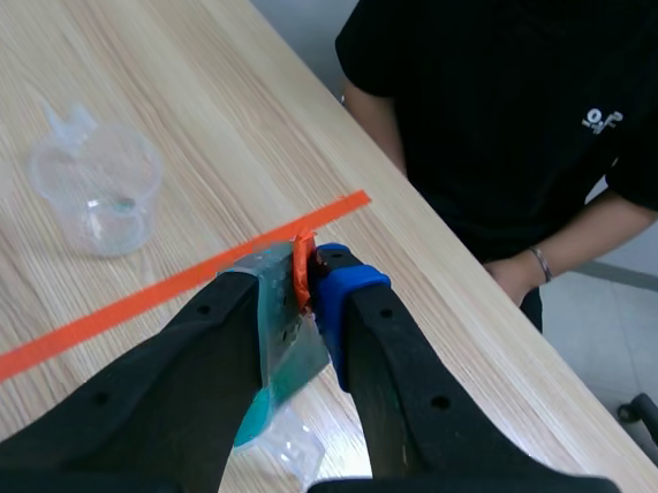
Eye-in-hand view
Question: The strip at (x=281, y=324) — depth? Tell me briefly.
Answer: The strip at (x=281, y=324) appears at a camera distance of 11.7 centimeters.

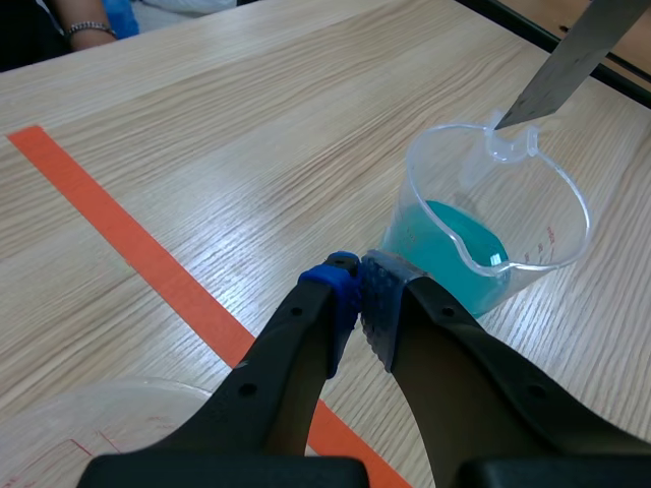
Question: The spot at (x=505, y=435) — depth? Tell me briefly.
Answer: The spot at (x=505, y=435) appears at a camera distance of 6.3 centimeters.

